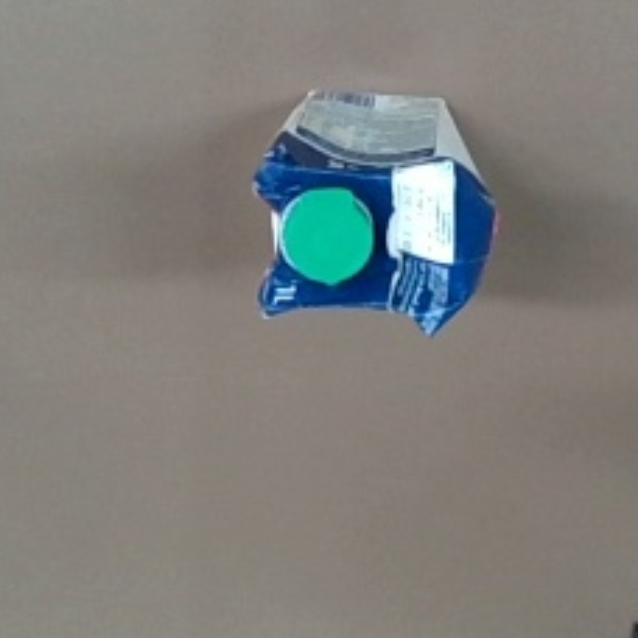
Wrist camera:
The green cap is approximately 3.2 cm in width.
